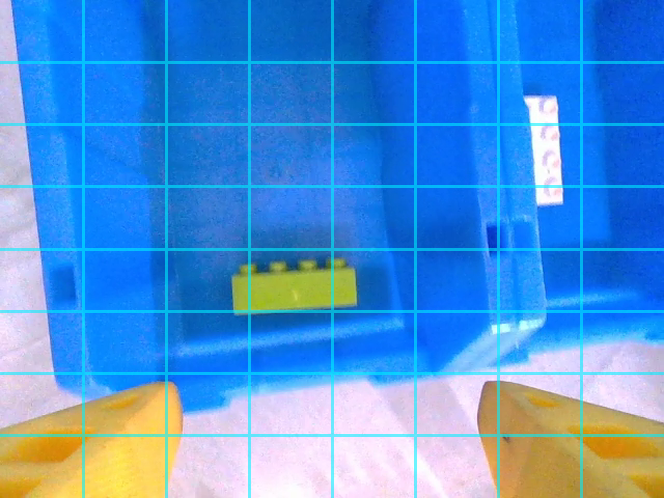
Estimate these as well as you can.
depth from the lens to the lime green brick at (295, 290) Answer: 21.2 cm, roughly.
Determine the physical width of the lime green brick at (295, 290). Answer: 2.2 cm or so.
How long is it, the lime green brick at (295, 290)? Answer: It's 6.5 cm long.
